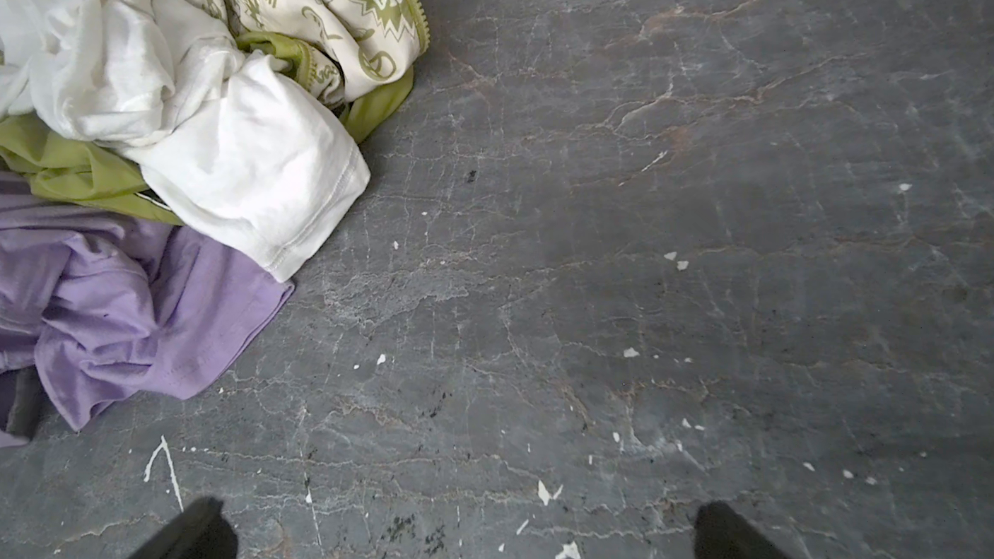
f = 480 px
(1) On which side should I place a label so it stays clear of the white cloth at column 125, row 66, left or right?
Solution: right
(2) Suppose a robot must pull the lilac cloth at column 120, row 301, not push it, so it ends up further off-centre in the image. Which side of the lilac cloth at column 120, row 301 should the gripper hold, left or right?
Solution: left
